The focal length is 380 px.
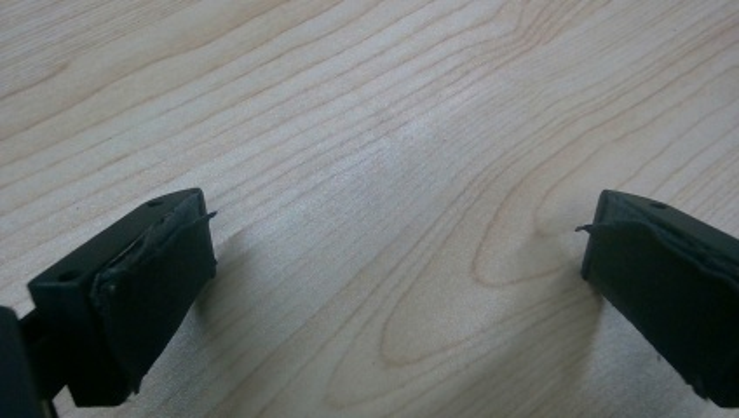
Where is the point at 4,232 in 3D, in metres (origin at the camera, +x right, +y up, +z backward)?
(-0.101, -0.006, -0.104)

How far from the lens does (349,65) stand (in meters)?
0.12

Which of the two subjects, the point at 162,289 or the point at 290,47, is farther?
the point at 290,47

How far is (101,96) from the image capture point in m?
0.12

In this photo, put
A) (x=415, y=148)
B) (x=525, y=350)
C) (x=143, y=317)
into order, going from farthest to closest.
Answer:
(x=415, y=148), (x=525, y=350), (x=143, y=317)

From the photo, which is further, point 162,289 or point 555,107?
point 555,107

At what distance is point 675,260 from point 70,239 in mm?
140

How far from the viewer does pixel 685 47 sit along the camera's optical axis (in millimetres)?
129

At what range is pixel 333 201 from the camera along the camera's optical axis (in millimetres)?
107

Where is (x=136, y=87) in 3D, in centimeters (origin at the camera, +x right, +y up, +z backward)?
(-7.5, 3.9, -12.1)

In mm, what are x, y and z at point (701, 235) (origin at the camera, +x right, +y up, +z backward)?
(57, -5, -64)

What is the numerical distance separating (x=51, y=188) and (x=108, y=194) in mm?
17

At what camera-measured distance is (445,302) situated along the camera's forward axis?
97mm

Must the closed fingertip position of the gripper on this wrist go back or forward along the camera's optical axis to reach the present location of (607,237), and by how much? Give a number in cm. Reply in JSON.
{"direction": "back", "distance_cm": 3.2}

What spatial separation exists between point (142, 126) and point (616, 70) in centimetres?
15.4

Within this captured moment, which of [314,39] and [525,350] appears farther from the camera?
[314,39]

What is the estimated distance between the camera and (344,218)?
105mm

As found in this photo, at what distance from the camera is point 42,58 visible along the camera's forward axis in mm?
125

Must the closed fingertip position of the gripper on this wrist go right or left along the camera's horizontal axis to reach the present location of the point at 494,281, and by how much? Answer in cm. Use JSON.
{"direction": "right", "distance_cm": 2.3}

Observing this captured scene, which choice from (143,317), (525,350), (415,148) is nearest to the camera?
(143,317)

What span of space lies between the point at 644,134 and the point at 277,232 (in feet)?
0.38

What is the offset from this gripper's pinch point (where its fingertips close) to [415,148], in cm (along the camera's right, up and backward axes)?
(0.4, 2.0, -0.2)

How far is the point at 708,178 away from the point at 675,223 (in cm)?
6.3

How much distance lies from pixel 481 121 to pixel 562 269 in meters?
0.05

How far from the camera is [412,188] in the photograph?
0.11m

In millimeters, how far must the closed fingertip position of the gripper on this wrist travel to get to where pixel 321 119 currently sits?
39

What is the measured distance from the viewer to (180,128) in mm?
116
